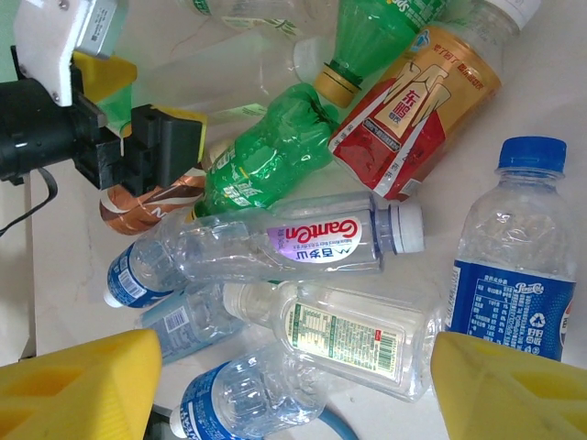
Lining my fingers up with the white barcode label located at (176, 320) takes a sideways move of four inches to the left.
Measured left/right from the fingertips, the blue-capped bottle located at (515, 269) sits four inches to the right.
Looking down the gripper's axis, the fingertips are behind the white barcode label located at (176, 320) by seven inches.
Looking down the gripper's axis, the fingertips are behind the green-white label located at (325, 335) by four inches.
